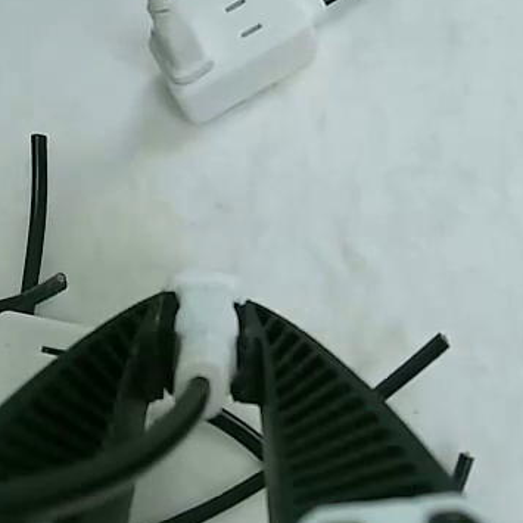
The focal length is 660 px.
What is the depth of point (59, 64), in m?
0.246
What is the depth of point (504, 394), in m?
0.169
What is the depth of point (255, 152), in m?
0.212
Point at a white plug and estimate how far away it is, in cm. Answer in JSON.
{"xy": [204, 352], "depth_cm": 12.0}
